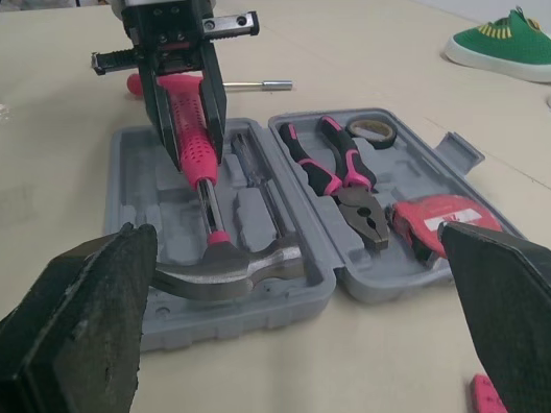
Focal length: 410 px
How much farther from the viewer is the spot at (x=529, y=165) than the spot at (x=231, y=257), in centimeters?
17.0

So how far away from us is the spot at (x=201, y=176) in this picture, in centimeters?
23.4

the camera and the spot at (x=98, y=356) less than 16 centimeters apart?
Yes

What depth would a depth sensor at the camera report for the spot at (x=494, y=217), in centimeters?
26.4

Does the spot at (x=521, y=328) sit beyond the 10 centimeters mark from the camera?
No

